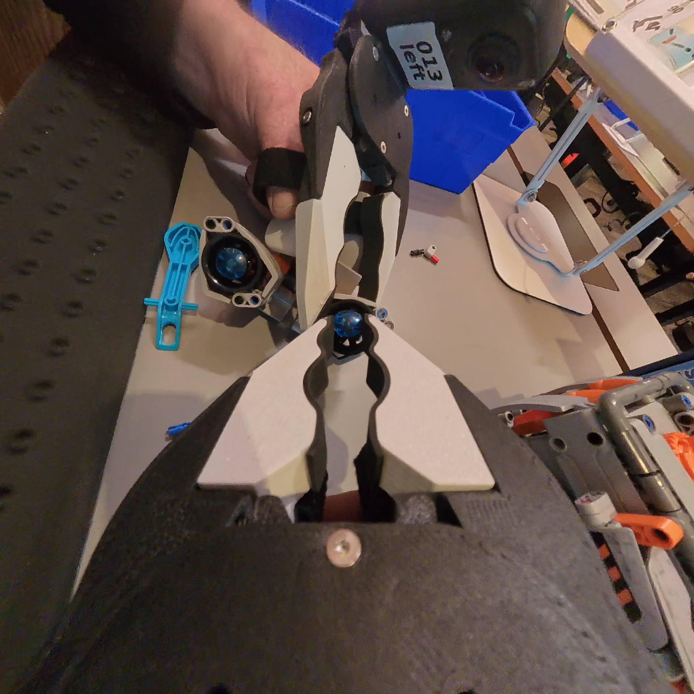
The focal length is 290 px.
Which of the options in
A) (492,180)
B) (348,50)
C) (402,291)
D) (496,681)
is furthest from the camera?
(492,180)

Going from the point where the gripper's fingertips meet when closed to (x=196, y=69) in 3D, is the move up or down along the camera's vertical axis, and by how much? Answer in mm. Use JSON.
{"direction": "up", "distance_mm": 167}

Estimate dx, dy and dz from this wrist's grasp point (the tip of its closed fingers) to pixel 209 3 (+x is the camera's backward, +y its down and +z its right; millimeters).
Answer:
(-22, -190, -82)

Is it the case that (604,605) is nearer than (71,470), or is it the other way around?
(604,605)

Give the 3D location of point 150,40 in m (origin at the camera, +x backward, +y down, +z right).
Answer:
(-0.192, -0.202, -0.129)

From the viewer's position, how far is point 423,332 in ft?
0.862

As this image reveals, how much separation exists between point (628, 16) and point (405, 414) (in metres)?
0.485

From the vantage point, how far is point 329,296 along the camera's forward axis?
0.155 metres

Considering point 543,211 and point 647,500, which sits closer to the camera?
point 647,500

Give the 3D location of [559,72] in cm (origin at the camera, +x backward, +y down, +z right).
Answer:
(-185.1, -174.3, 135.3)

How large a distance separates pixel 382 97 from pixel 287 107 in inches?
2.11

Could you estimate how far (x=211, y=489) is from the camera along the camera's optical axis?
62 millimetres

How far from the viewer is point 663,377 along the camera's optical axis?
0.149 m

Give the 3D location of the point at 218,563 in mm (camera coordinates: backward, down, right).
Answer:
(-47, 35, -21)

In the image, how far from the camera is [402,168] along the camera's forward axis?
7.55 inches

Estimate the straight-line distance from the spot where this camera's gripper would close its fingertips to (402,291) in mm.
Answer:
139

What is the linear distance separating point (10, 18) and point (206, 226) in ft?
2.148

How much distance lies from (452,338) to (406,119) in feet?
0.570

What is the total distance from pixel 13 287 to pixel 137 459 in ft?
0.339

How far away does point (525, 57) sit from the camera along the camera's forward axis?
131 millimetres

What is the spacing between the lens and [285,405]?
8.3 centimetres

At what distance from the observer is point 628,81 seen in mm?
273

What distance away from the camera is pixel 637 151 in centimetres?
160.3

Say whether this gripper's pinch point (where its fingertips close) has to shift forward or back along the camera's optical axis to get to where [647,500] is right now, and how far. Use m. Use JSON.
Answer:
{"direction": "back", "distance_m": 0.040}

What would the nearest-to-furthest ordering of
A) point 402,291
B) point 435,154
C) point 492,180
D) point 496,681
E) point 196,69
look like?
1. point 496,681
2. point 196,69
3. point 402,291
4. point 435,154
5. point 492,180

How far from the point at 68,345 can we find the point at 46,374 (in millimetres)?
16

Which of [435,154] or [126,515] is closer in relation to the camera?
[126,515]
